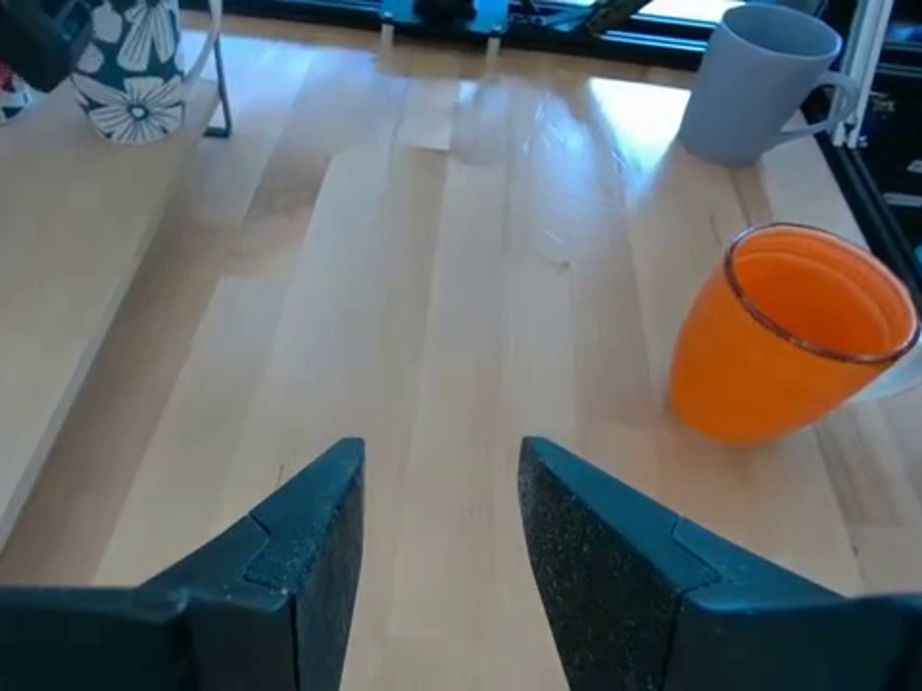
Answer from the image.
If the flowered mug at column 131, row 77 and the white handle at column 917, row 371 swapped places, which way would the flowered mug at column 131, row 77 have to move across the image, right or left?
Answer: right
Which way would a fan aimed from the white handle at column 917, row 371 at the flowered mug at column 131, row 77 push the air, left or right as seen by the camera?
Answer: left
